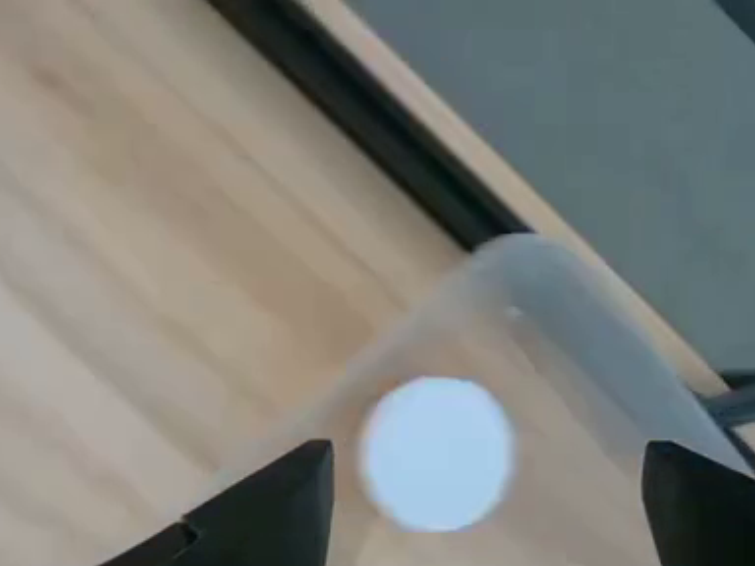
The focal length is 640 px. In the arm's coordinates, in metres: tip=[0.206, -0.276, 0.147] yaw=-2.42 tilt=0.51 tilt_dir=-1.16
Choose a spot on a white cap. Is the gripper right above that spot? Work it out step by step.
White cap: pixel (439, 454)
Spot straight below the gripper: (428, 450)
Error right in the picture ≈ 0.003 m
Error up in the picture ≈ -0.001 m
Picture right, in the arm's axes = (cos(yaw), sin(yaw)) = (cos(-2.42), sin(-2.42)) = (-0.751, -0.661)
Picture up, in the arm's axes = (-sin(yaw), cos(yaw)) = (0.661, -0.751)
Move = error right × picture right + error up × picture up = 0.003 × (-0.751, -0.661) + (-0.001) × (0.661, -0.751) = (-0.003, -0.001) m
Target = tip + move = (0.206, -0.276) + (-0.003, -0.001) = (0.203, -0.277) m
Length of the move = √((-0.003)² + (-0.001)²) = 0.003 m
Lined up (within 0.02 m)? 0.003 < 0.02, so yes
